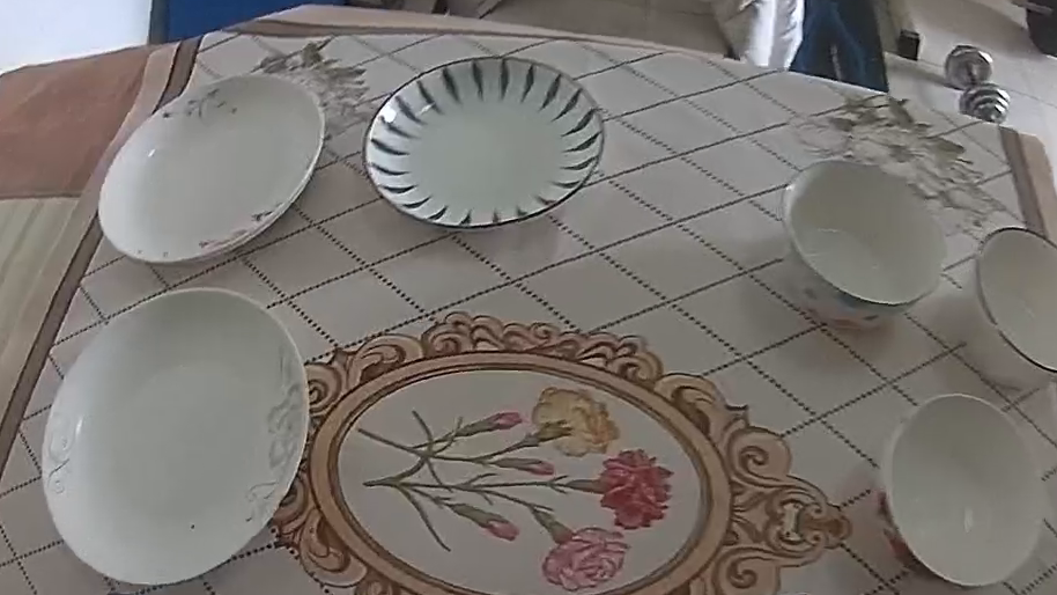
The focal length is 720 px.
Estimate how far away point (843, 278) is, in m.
0.43
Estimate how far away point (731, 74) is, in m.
0.54
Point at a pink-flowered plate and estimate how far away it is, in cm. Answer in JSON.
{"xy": [212, 167], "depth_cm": 57.5}
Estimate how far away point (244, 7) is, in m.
0.98
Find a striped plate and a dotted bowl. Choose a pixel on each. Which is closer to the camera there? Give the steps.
Striped plate: at (483, 140), depth: about 53.7 cm
Dotted bowl: at (863, 242), depth: about 43.2 cm
Comparison: 43.2 < 53.7
Closer: dotted bowl
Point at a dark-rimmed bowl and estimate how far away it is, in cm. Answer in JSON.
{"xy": [1036, 302], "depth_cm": 39.3}
